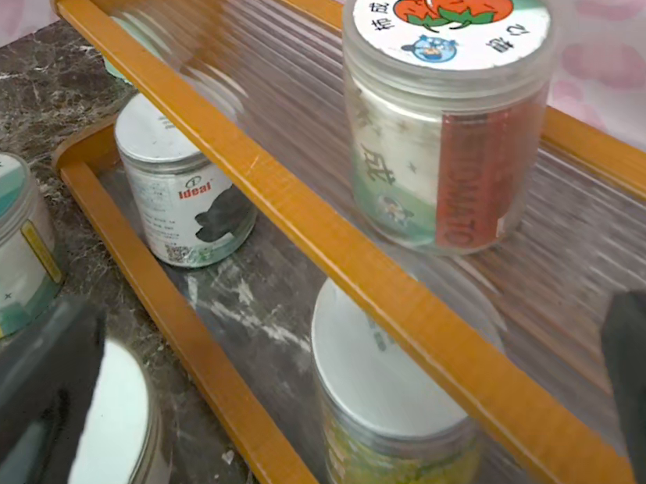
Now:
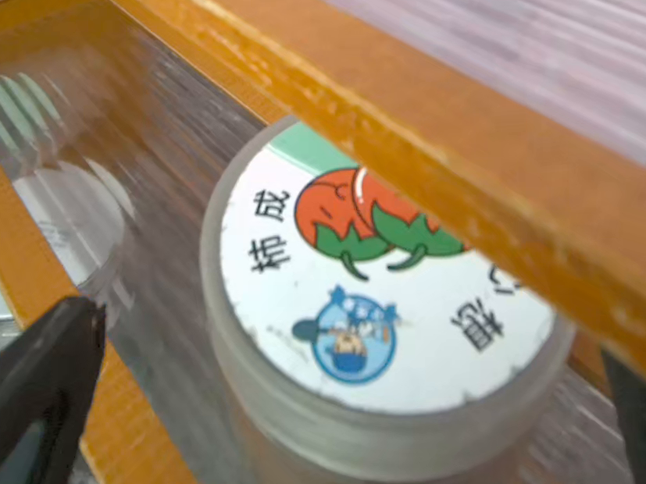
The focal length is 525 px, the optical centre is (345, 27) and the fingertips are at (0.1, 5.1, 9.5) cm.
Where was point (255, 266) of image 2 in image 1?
[376, 28]
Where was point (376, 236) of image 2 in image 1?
[441, 17]
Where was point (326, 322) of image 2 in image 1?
[418, 45]
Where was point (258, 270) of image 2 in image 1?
[378, 30]
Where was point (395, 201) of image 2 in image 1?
[452, 4]
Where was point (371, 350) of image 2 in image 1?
[443, 53]
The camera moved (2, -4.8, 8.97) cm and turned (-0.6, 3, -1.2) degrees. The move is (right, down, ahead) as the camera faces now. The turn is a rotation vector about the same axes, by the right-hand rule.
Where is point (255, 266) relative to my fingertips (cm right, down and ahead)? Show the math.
Match in image 1: (376, 28)
Lens distortion: small
Corrected for the turn = (376, 28) rotated by (0.6, -3, 1.2) degrees = (349, 23)
Shift in y = 23 - 266 = -243 px
Pixels from centre = 23 - 27 = -4 px
Depth = (focal length · move down - pixels from centre · move ahead) / shift = (525 · (-4.8) - (-4) · 8.97) / (-243) = (-2520 - (-35.88)) / (-243) = -2484.12 / (-243) = 10.2 cm
Right of the camera ≈ -1.8 cm
Down from the camera ≈ 4.3 cm
Offset = (right, down, depth) - fingertips = (-1.8, 4.3, 10.2) - (0.1, 5.1, 9.5) = (-1.9, -0.8, 0.7) cm
Is that point where the fingertips would close? maybe
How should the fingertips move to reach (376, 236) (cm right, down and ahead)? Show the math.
Match in image 1: (441, 17)
Lens distortion: small
Corrected for the turn = (441, 17) rotated by (0.6, -3, 1.2) degrees = (413, 13)
Shift in y = 13 - 236 = -223 px
Pixels from centre = 13 - 27 = -14 px
Depth = (focal length · move down - pixels from centre · move ahead) / shift = (525 · (-4.8) - (-14) · 8.97) / (-223) = (-2520 - (-125.58)) / (-223) = -2394.42 / (-223) = 10.7 cm
Right of the camera ≈ 0.6 cm
Down from the camera ≈ 4.0 cm
Offset = (right, down, depth) - fingertips = (0.6, 4.0, 10.7) - (0.1, 5.1, 9.5) = (0.5, -1.1, 1.2) cm
Is that point where the fingertips would close? no
